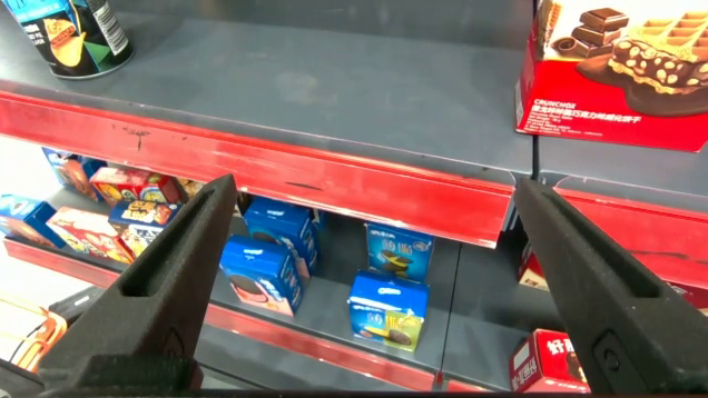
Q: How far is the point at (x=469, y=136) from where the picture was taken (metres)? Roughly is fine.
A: 0.23
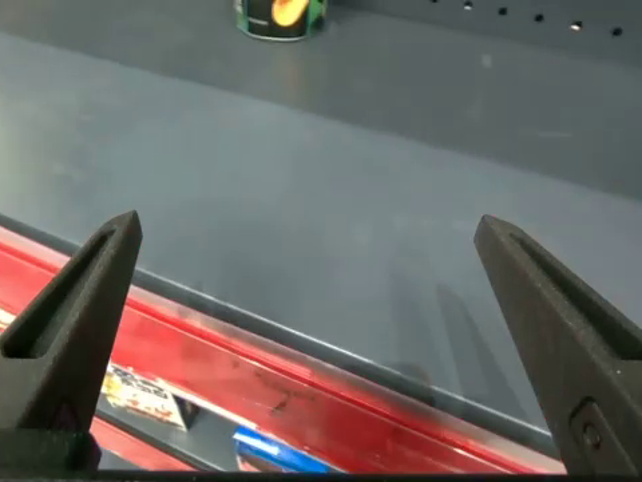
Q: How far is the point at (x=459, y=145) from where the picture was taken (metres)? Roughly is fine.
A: 0.27
